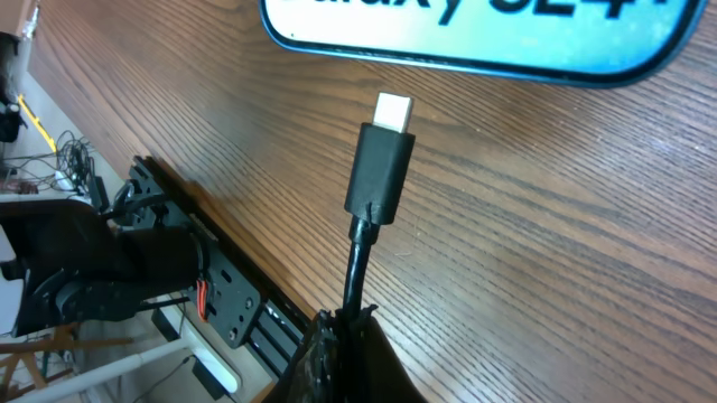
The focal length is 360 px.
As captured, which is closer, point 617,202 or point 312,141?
point 617,202

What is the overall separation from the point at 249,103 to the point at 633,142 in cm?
30.5

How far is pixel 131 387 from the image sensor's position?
2.025 metres

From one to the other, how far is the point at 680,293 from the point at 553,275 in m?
0.059

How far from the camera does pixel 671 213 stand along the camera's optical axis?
192 mm

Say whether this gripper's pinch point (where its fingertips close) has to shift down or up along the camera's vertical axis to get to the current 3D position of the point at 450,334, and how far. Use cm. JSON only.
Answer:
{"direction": "down", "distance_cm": 6.0}

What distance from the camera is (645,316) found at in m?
0.199

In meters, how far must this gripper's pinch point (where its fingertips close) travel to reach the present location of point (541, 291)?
0.176

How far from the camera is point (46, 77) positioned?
0.591 meters

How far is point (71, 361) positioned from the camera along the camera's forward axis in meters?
2.305

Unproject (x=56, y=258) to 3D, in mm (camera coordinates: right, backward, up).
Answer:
(-189, -228, -37)

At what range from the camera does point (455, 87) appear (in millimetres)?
249

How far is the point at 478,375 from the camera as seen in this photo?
9.67 inches

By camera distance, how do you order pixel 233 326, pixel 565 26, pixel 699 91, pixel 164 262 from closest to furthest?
pixel 565 26 < pixel 699 91 < pixel 164 262 < pixel 233 326

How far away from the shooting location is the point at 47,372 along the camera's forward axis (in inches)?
86.08

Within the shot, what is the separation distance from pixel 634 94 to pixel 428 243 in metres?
0.149

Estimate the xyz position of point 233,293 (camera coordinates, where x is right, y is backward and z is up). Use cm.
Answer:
(-11.0, -32.8, -8.5)

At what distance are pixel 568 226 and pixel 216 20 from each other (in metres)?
0.373

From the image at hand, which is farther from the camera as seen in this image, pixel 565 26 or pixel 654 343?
pixel 654 343

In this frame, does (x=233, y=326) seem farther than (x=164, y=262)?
Yes

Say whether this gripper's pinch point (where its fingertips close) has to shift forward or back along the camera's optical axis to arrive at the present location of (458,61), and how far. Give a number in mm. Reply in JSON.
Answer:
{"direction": "back", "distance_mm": 30}

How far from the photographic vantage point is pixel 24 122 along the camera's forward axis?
3022 millimetres

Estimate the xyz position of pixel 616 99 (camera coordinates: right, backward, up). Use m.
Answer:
(0.147, -0.203, 0.057)

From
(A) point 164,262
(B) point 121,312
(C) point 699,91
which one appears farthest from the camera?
(A) point 164,262

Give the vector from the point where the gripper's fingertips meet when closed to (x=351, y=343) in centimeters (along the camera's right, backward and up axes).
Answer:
(-0.1, 1.6, 0.4)

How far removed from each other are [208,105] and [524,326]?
1.156 ft

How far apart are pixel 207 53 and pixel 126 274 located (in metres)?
0.240
